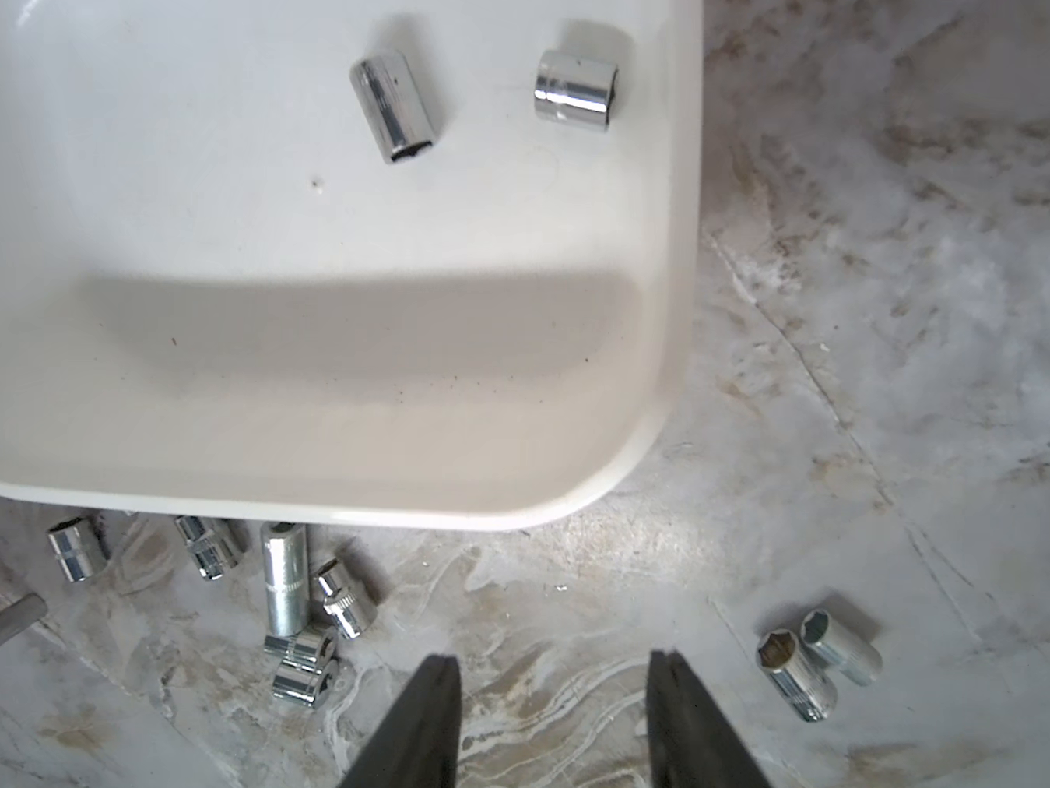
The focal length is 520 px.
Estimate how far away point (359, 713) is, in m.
0.26
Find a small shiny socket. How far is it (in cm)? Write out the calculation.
Pixel: (574, 82)
Edges: (536, 82), (613, 97)
Span in the image = sqrt((613 - 536)^2 + (97 - 82)^2) = 78 px
Actual span: about 2.3 cm
Distance = focal length * actual span / span in the image = 520 * 2.3 / 78 = 15.3 cm
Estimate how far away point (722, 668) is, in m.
0.21
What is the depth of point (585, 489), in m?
0.12
